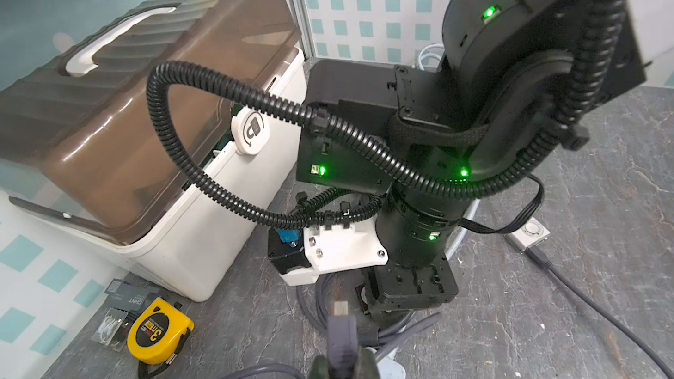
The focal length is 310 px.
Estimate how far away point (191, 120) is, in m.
0.290
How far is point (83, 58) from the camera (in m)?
0.301
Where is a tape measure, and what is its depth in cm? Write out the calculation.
Location: (162, 330)
Edges: (133, 325), (175, 356)
Apparent size = sqrt((175 - 133)^2 + (356 - 325)^2) = 52 px
Physical size ≈ 5.7 cm
Depth = focal length * physical size / apparent size = 310 * 5.7 / 52 = 34.0 cm
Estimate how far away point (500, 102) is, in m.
0.134
